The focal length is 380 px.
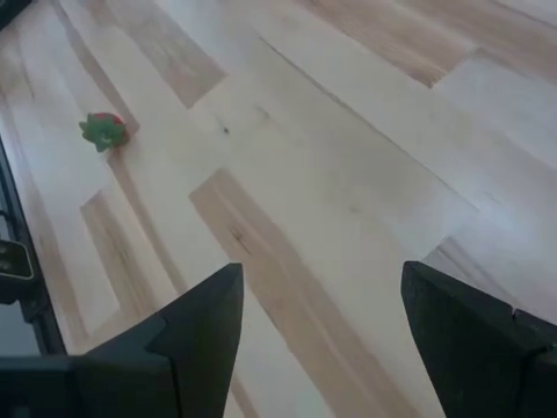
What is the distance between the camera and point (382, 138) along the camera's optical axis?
9.97 inches

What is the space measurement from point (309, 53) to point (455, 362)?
0.918ft

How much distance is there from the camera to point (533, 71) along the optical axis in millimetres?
231

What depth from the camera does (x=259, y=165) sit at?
11.15 inches

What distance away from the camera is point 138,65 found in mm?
391

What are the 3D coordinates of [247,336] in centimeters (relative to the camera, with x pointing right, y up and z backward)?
(-1.9, -7.9, -23.6)

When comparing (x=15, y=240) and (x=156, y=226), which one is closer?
(x=156, y=226)

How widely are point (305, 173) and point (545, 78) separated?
0.160 m

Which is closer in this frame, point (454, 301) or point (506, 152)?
point (454, 301)

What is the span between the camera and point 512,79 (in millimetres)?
234

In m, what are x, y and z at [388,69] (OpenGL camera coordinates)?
(0.080, 0.102, -0.273)

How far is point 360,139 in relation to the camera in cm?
25.9

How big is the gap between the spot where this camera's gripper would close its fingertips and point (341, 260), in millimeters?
126

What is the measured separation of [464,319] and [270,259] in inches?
7.16

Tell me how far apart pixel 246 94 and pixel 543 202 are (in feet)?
0.742

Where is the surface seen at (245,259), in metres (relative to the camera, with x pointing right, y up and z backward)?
(-0.022, -0.034, -0.257)

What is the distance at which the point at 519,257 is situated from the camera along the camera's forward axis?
19.6 cm

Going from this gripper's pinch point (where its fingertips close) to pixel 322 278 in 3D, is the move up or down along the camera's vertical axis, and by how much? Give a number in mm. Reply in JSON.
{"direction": "down", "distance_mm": 24}

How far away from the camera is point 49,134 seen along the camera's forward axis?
15.96 inches

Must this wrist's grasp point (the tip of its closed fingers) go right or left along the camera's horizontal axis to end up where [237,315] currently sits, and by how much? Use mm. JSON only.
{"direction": "left", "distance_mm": 24}

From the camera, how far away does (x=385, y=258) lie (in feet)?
0.728

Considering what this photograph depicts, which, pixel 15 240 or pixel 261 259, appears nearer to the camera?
pixel 261 259

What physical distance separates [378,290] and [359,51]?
0.602 feet

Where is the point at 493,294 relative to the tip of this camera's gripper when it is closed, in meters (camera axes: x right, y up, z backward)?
(0.099, -0.026, -0.085)

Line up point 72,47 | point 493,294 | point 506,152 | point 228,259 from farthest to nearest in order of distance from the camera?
point 72,47
point 228,259
point 506,152
point 493,294

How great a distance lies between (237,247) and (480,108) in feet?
0.600

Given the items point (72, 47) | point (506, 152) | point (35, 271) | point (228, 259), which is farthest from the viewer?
point (72, 47)
